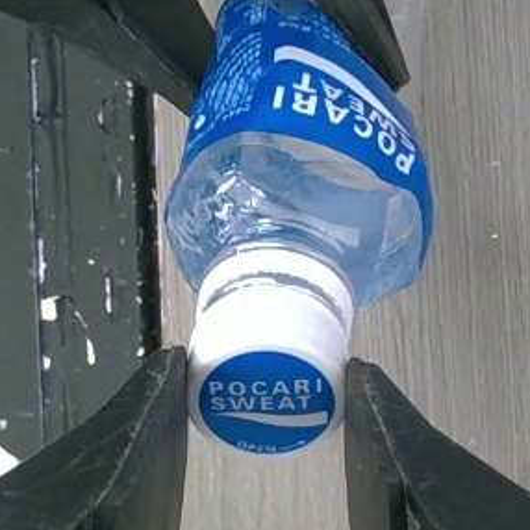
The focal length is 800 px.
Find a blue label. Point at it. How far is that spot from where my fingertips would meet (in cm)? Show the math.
Where the fingertips would meet: at (265, 373), depth ≈ 14.9 cm
Blue label: at (264, 401), depth ≈ 13.7 cm
Ahead = object depth − fingertip depth = 13.7 − 14.9 = -1.2 cm
Right of the fingertips ≈ 0.0 cm
Down from the fingertips ≈ 0.3 cm
Distance = √(ahead² + right² + down²) = √((-1.2)² + 0.0² + 0.3²) = 1.2 cm
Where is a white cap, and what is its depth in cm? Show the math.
Position in the image: (275, 299)
Edge pixels: (257, 453), (280, 248)
Size in pixels = √((280 − 257)² + (453 − 248)²) = 206 px
True size ≈ 3.9 cm
Depth = focal length × true size ÷ size in pixels = 800 × 3.9 ÷ 206 = 15.1 cm
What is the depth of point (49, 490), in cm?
8.3
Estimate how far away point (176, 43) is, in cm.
22.2
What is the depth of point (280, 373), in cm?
13.6
